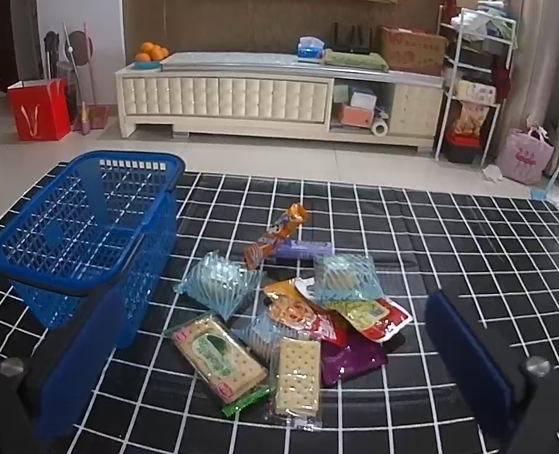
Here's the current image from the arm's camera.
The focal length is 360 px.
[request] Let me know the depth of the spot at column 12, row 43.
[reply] 2346 millimeters
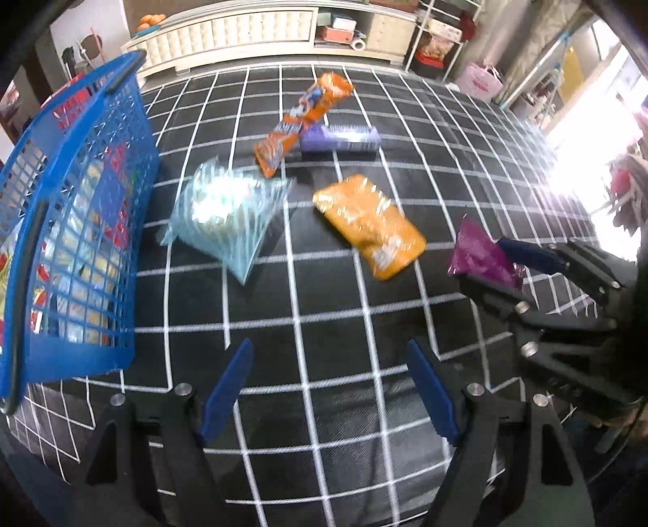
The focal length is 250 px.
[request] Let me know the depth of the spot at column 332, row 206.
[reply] 185 millimeters
